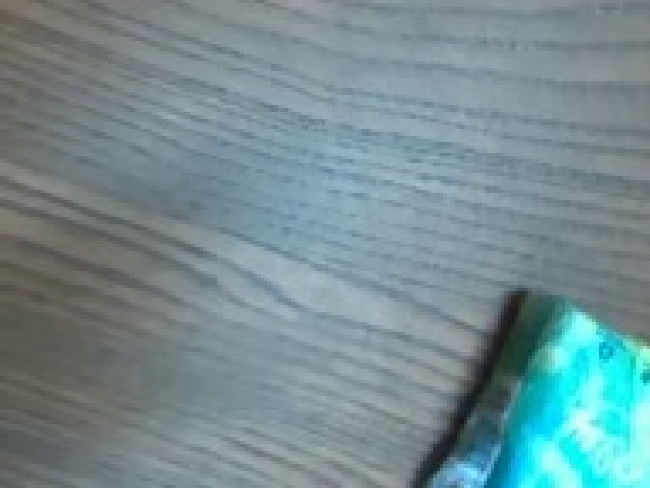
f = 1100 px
Could you estimate how far the spot at 367,127 is from the camera?
[A] 327 millimetres
[B] 701 millimetres
[C] 1504 millimetres

A

Could you estimate how far the spot at 154,425 is from the camera?
[A] 607 millimetres
[B] 318 millimetres

B

Could you estimate how far the spot at 519,377 is from the camera?
[A] 1714 millimetres
[B] 980 millimetres
[C] 321 millimetres
[D] 561 millimetres

C

Could you estimate how far the spot at 164,157 is from the camera?
[A] 153 millimetres
[B] 314 millimetres

B

Could you estimate how far the spot at 611,347 is from the camera?
[A] 314 millimetres
[B] 159 millimetres

A

